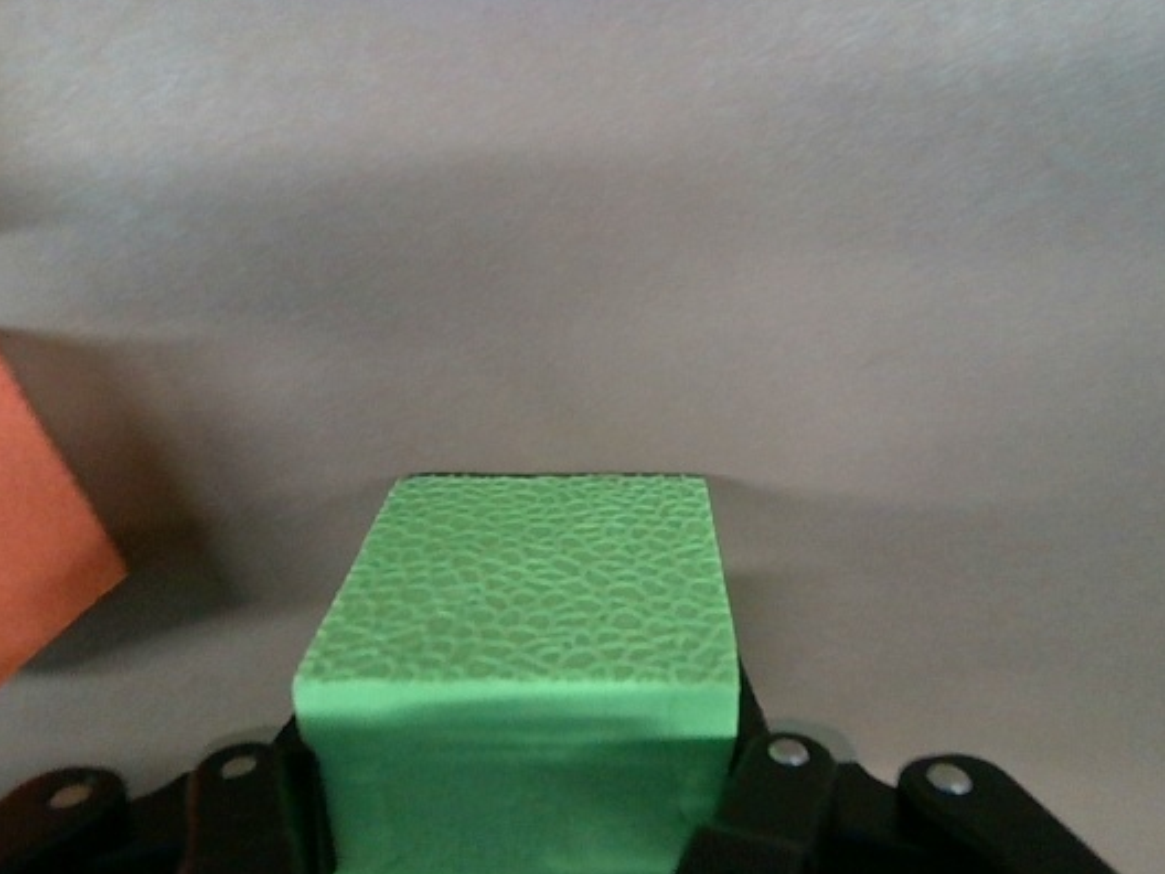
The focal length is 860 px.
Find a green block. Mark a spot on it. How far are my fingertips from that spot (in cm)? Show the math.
Where the fingertips would meet: at (540, 669), depth ≈ 16.4 cm
Green block: at (515, 691), depth ≈ 11.5 cm
Forward = object depth − fingertip depth = 11.5 − 16.4 = -4.9 cm
Right of the fingertips ≈ 0.0 cm
Down from the fingertips ≈ -1.5 cm
Distance = √(forward² + right² + down²) = √((-4.9)² + 0.0² + (-1.5)²) = 5.1 cm
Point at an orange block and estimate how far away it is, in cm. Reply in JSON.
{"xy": [1, 552], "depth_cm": 15.4}
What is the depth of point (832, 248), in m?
0.15
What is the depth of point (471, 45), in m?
0.15
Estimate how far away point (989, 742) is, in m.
0.18
